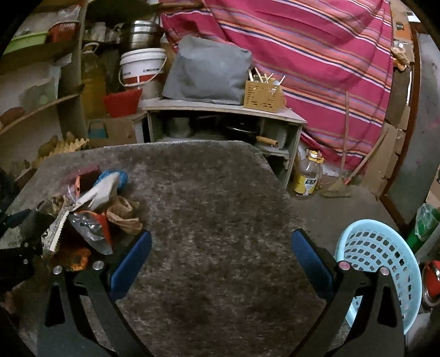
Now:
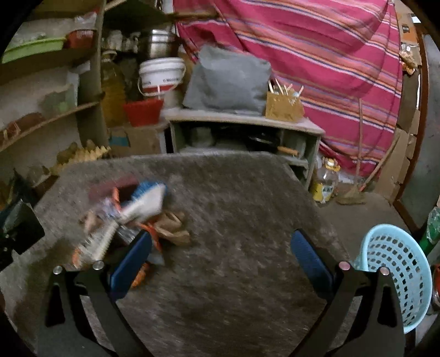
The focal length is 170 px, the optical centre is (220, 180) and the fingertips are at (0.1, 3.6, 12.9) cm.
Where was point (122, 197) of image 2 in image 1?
[86, 185]
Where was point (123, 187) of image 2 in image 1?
[85, 175]
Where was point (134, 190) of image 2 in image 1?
[97, 179]
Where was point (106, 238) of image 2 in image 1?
[59, 227]
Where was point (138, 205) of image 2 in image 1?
[94, 191]
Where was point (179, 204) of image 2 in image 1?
[139, 192]
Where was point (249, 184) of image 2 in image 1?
[213, 173]
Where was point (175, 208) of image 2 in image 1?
[134, 196]
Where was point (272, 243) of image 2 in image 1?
[228, 236]
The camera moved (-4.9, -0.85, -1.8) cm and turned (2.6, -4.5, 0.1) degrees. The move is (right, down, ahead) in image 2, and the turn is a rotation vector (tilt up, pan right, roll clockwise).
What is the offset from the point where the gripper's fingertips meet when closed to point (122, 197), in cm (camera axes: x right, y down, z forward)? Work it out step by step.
Same point in image 1: (86, 185)
Lens distortion: too large to triangulate
Depth: about 26.7 cm
Right of the camera: about -17.6 cm
Down from the camera: about 3.0 cm
Offset = (right, down, depth) - fingertips = (-17.6, 3.0, 26.7) - (0.1, 3.6, 12.9) = (-17.7, -0.6, 13.8) cm
Between the fingers? no
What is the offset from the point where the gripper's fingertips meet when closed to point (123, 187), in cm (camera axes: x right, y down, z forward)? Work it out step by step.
Same point in image 1: (85, 175)
Lens distortion: too large to triangulate
Depth: about 26.9 cm
Right of the camera: about -17.4 cm
Down from the camera: about 1.3 cm
Offset = (right, down, depth) - fingertips = (-17.4, 1.3, 26.9) - (0.1, 3.6, 12.9) = (-17.5, -2.3, 14.0) cm
Between the fingers? no
